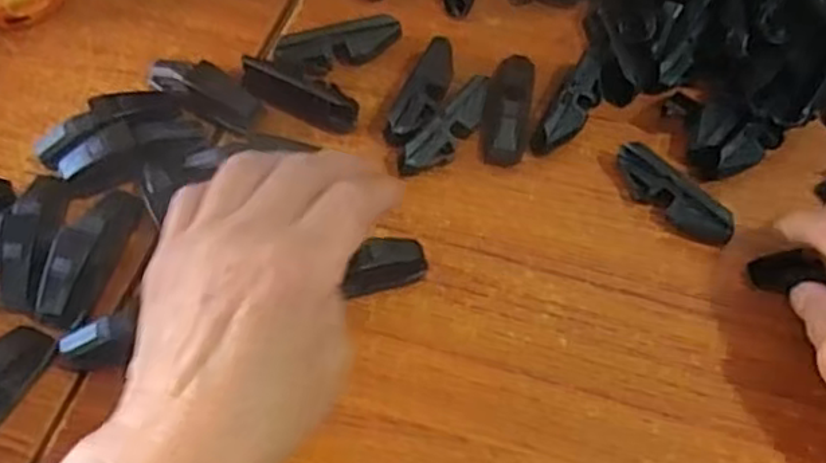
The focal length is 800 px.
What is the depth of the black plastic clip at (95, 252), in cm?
37.4
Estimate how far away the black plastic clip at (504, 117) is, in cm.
44.0
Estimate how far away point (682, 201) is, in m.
0.41
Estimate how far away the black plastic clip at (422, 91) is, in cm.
44.1
